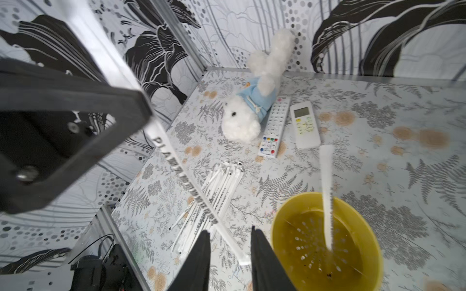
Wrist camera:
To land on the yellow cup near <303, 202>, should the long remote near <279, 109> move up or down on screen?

down

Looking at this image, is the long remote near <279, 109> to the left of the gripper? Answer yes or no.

no

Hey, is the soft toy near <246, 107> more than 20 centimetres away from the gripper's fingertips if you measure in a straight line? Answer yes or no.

yes

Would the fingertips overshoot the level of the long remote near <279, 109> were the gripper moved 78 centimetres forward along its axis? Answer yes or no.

yes

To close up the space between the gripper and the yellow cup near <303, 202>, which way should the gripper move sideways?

right

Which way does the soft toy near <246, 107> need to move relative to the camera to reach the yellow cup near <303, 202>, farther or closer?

closer

